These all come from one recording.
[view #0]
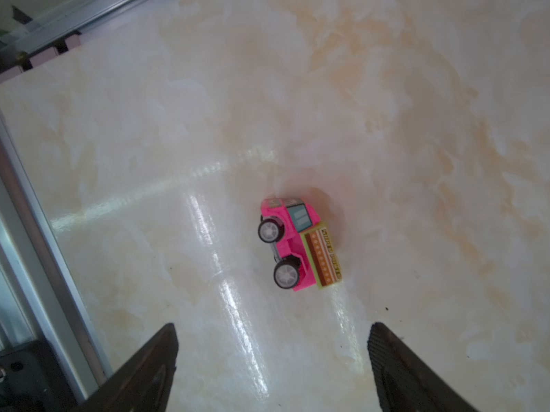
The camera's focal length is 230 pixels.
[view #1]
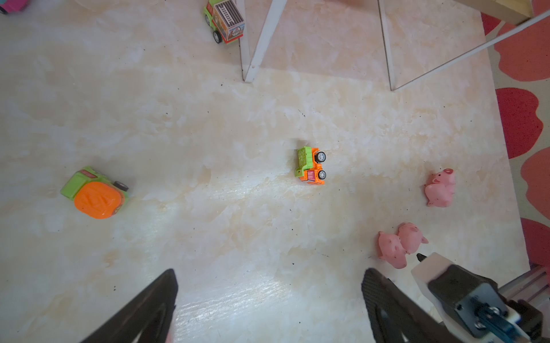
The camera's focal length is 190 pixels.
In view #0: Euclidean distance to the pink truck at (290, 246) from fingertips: 3.9 cm.
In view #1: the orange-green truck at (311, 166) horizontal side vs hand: Right.
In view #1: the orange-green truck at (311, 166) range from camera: 24.9 cm.
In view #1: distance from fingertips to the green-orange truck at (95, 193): 16.2 cm.
